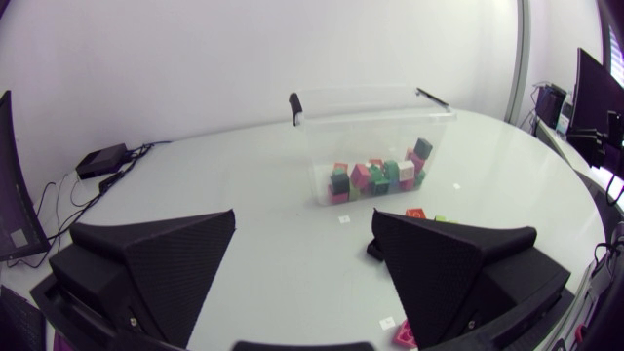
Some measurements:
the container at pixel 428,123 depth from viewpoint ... 30.6 centimeters
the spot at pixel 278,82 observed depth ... 68.9 centimeters
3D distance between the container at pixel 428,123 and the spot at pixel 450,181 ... 22.0 centimeters
